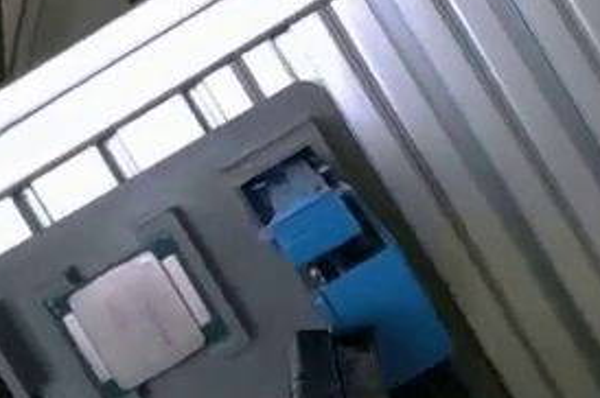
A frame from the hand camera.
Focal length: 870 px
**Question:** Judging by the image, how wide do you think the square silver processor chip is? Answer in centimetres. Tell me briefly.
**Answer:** Somewhere near 5.0 cm.

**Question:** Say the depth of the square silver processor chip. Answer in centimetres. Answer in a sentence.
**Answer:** That's 32.3 cm.

